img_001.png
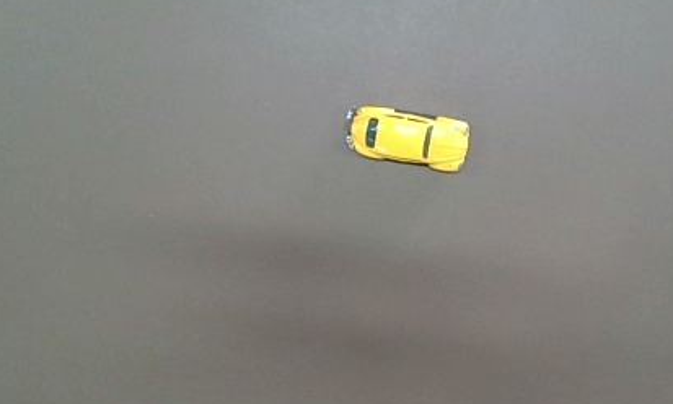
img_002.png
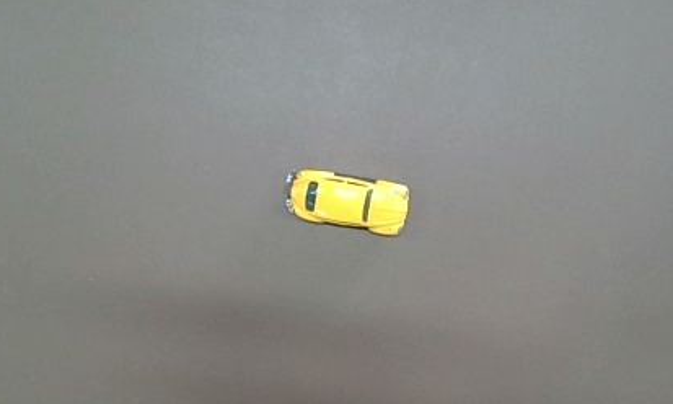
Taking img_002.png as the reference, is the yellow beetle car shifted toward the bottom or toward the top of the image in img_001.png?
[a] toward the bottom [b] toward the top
b
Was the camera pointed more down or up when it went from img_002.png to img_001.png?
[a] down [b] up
a
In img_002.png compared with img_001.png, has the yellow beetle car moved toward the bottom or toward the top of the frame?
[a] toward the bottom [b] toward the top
a
